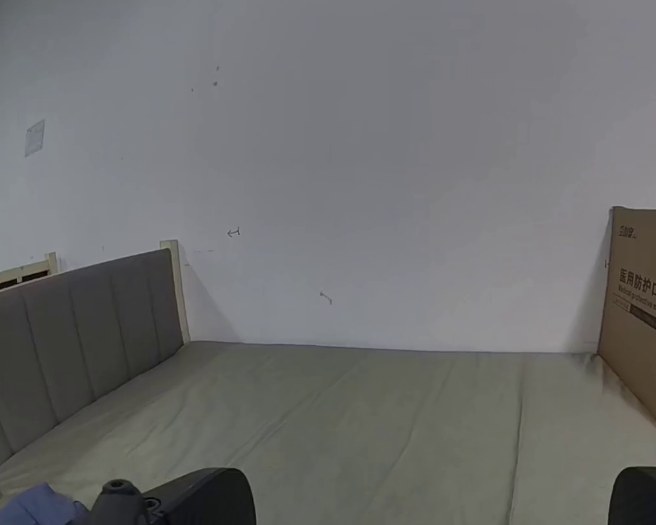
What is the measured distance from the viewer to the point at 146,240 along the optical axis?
140.2 centimetres

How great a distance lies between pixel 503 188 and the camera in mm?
991

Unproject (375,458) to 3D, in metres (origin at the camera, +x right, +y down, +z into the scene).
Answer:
(0.073, 0.356, 0.603)

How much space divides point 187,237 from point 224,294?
0.259 m

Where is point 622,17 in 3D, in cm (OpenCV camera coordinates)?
(87.2, -87.1, 76.1)

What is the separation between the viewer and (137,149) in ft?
4.478

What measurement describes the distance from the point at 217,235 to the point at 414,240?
2.257 ft

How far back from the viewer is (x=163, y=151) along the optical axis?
4.353 feet

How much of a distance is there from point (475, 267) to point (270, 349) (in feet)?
2.340

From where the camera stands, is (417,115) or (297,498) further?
(417,115)

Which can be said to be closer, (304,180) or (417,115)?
(417,115)

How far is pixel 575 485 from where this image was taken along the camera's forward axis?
42.7 cm

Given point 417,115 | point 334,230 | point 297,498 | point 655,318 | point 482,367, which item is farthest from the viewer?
point 334,230

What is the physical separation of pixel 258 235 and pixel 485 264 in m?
0.745

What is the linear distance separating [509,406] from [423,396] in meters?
0.209

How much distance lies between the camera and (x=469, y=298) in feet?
3.493

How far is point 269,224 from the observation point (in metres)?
1.230

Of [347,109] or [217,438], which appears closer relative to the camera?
[217,438]

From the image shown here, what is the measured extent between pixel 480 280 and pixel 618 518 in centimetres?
106.2

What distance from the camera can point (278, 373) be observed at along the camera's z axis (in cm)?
101.8

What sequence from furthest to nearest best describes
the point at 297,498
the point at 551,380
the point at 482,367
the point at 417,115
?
the point at 417,115 > the point at 482,367 > the point at 551,380 > the point at 297,498

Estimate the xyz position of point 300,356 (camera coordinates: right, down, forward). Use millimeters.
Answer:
(-91, 290, 1127)

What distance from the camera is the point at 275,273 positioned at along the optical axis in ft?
4.096
